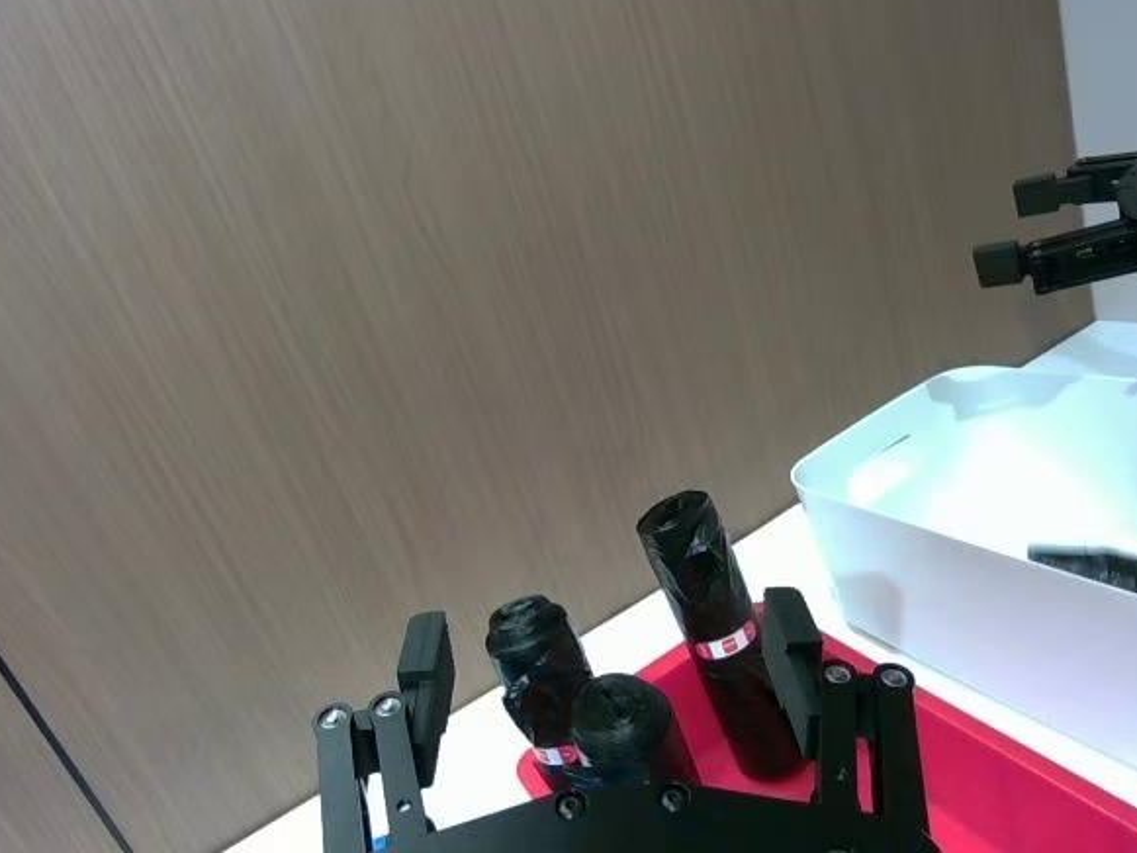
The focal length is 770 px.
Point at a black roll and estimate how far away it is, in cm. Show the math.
Location: (682, 531)
Opposite edges: (668, 497), (779, 775)
Apparent span = √((779 - 668)² + (775 - 497)²) = 299 px
True span ≈ 16.3 cm
Distance = focal length · true span / apparent span = 770 · 16.3 / 299 = 42.0 cm
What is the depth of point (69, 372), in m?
0.44
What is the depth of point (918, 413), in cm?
56.7
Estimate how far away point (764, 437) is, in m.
0.67
